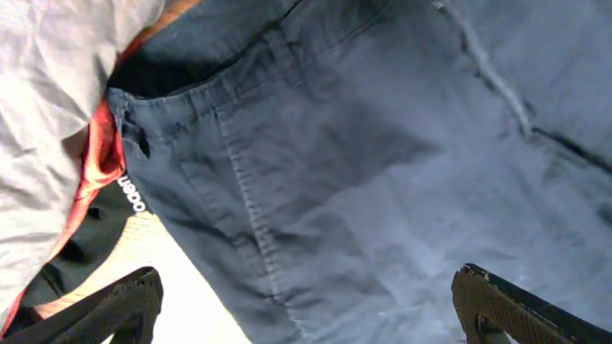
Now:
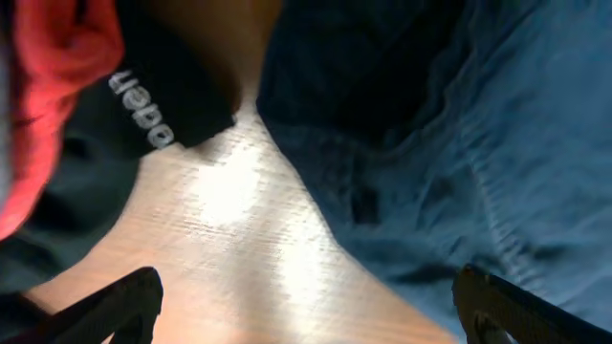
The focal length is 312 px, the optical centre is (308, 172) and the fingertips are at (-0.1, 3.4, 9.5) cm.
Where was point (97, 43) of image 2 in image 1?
[114, 167]
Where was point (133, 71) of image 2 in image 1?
[128, 176]
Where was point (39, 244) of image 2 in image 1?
[58, 272]
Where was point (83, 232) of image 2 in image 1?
[86, 265]
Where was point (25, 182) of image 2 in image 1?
[67, 230]
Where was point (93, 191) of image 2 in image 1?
[96, 239]
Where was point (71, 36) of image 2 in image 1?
[104, 165]
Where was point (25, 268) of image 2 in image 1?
[47, 286]
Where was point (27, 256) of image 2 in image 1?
[50, 279]
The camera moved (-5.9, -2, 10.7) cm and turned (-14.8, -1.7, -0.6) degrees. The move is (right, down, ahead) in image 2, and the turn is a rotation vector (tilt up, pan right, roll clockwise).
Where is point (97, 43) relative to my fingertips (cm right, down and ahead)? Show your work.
In image 1: (114, 167)
Lens distortion: small
Without the rotation = (114, 167) rotated by (14.8, 1.7, 0.6) degrees = (120, 83)
Disparity in y = 83 − 43 = 40 px
Pixels from centre = 83 − 172 = -89 px
Depth = (focal length × move down − pixels from centre × move ahead) ÷ disparity = (312 × (-2) − (-89) × 10.7) ÷ 40 = (-624 − (-952.3)) ÷ 40 = 328.3 ÷ 40 = 8.2 cm
Right of the camera = (x − centre x) × depth ÷ focal length = (97 − 308) × 8.2 ÷ 312 = -5.5 cm
Down from the camera = (y − centre y) × depth ÷ focal length = (43 − 172) × 8.2 ÷ 312 = -3.4 cm
From the fingertips = (right, down, depth) − fingertips = (-5.5, -3.4, 8.2) − (-0.1, 3.4, 9.5) = (-5.4, -6.8, -1.3) cm
Would the fingertips close on that exact spot? no
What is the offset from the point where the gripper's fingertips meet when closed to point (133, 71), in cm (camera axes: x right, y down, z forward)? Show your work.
In image 1: (128, 176)
Lens distortion: small
Without the rotation = (128, 176) rotated by (14.8, 1.7, 0.6) degrees = (135, 93)
Disparity in y = 93 − 71 = 22 px
Pixels from centre = 93 − 172 = -79 px
Depth = (focal length × move down − pixels from centre × move ahead) ÷ disparity = (312 × (-2) − (-79) × 10.7) ÷ 22 = (-624 − (-845.3)) ÷ 22 = 221.3 ÷ 22 = 10.1 cm
Right of the camera = (x − centre x) × depth ÷ focal length = (133 − 308) × 10.1 ÷ 312 = -5.7 cm
Down from the camera = (y − centre y) × depth ÷ focal length = (71 − 172) × 10.1 ÷ 312 = -3.3 cm
From the fingertips = (right, down, depth) − fingertips = (-5.7, -3.3, 10.1) − (-0.1, 3.4, 9.5) = (-5.6, -6.7, 0.6) cm
Would the fingertips close on that exact spot? no
